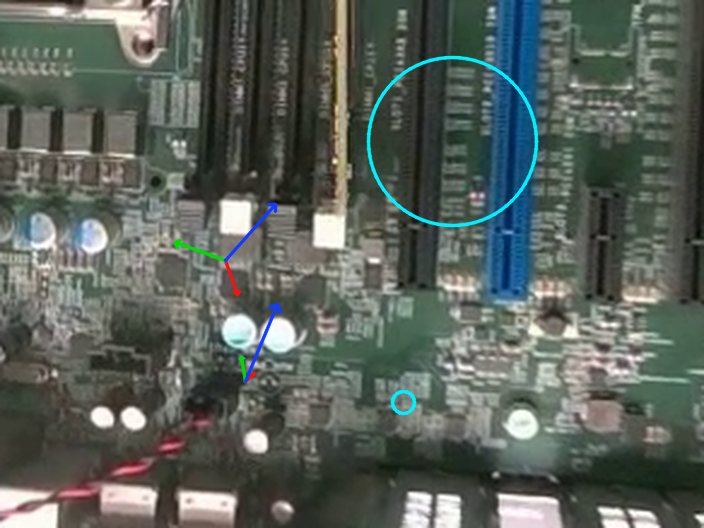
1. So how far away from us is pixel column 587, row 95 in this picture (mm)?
212
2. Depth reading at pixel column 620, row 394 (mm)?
220
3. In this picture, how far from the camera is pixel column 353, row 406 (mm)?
228
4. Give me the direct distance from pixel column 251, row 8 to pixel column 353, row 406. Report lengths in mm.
96
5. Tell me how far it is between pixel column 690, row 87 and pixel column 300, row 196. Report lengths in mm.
90
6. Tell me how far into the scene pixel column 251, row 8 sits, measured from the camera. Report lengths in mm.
217
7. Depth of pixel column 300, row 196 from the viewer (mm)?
217
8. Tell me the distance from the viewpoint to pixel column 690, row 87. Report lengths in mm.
200
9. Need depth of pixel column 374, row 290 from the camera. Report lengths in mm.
224
